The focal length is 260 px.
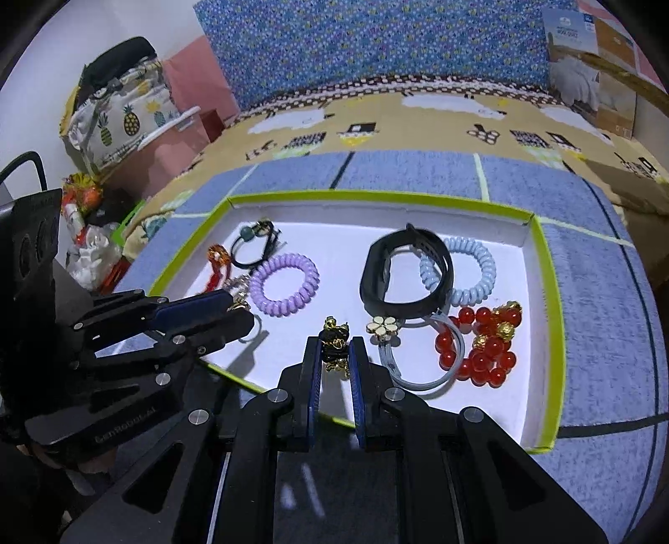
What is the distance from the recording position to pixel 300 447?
64 millimetres

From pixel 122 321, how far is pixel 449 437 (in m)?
0.157

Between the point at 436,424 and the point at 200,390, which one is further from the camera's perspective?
the point at 200,390

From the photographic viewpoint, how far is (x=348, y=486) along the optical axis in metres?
0.096

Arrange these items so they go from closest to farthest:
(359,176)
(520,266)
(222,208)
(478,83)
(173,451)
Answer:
1. (173,451)
2. (520,266)
3. (222,208)
4. (359,176)
5. (478,83)

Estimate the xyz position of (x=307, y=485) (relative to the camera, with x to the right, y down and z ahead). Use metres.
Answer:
(-0.013, 0.104, 0.100)

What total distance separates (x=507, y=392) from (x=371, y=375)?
0.271ft

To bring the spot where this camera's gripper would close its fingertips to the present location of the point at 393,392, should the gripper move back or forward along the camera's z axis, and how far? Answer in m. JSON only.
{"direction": "back", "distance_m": 0.051}

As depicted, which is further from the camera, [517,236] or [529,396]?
[517,236]

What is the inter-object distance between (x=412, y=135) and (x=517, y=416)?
21.31 inches

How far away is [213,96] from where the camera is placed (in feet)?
3.521

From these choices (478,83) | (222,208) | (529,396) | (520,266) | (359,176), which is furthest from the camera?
(478,83)

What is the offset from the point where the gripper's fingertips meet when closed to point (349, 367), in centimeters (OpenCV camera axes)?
(0.6, 0.1, -2.2)

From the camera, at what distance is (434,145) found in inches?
16.54

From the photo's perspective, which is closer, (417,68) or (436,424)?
(436,424)

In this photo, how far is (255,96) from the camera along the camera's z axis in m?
1.087

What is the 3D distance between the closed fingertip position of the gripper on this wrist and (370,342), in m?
0.025

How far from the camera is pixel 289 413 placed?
0.074 m

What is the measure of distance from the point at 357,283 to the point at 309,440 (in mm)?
118

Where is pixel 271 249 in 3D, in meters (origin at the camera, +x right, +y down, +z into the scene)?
(-0.051, -0.027, 0.210)

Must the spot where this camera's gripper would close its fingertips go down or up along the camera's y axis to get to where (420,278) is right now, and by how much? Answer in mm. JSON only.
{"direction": "up", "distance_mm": 38}

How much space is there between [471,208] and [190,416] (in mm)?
193

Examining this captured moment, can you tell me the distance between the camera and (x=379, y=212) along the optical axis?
0.629 ft

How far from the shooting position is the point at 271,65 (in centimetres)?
93.6

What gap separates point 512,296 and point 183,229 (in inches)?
14.13

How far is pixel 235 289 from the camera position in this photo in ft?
0.632

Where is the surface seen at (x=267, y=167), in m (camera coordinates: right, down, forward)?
(-0.095, -0.166, 0.342)
